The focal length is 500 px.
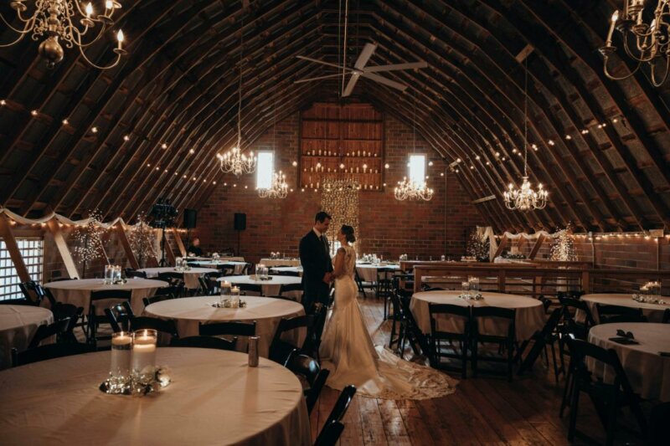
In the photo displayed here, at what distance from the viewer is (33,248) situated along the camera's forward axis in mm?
9297

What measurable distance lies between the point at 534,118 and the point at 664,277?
13.0ft

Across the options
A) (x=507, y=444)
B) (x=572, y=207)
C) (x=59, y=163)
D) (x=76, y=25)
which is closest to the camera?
(x=507, y=444)

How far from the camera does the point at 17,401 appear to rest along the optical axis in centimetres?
199

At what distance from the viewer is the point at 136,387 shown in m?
2.10

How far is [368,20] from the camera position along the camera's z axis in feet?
38.1

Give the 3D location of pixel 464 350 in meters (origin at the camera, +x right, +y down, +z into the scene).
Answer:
(1.35, 1.32, 5.16)

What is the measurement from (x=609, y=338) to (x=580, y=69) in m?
5.79

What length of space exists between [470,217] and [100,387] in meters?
15.4

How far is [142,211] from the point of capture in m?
12.9

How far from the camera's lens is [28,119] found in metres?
6.76

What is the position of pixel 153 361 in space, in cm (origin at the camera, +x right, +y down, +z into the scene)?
(-79, 61, 217)

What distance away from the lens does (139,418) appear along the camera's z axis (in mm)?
1854

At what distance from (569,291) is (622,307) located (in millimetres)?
1744

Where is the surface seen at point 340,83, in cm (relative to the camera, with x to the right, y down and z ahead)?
(17, -436, 1544)

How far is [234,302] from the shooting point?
15.0 feet

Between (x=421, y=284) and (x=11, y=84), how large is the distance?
6.25 meters

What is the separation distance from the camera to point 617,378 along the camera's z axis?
10.7ft

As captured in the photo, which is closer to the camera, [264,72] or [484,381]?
[484,381]

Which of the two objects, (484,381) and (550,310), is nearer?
(484,381)

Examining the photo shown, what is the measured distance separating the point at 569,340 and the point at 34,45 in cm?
659

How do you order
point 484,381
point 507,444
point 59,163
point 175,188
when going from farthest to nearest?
1. point 175,188
2. point 59,163
3. point 484,381
4. point 507,444
